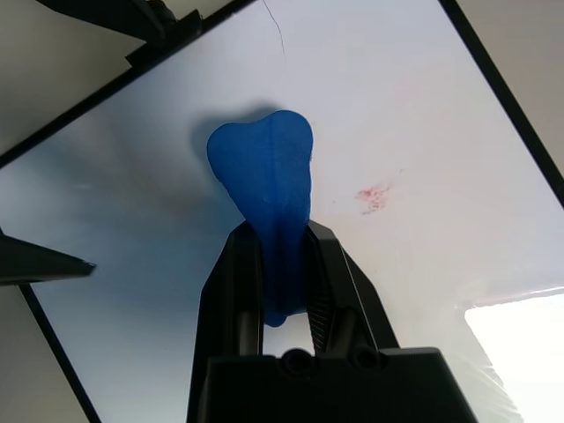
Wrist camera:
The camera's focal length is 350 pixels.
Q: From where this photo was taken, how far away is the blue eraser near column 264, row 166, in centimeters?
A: I'd say 12.4 centimeters.
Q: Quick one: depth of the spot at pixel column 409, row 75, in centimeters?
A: It's about 14.8 centimeters away.
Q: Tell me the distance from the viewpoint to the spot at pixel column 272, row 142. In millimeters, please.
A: Estimated at 125 millimeters.
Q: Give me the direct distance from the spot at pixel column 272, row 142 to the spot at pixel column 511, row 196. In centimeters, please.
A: Close to 11.1 centimeters.
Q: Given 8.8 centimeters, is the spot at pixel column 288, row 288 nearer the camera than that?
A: no
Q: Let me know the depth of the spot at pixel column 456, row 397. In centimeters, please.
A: It's roughly 6.2 centimeters from the lens.
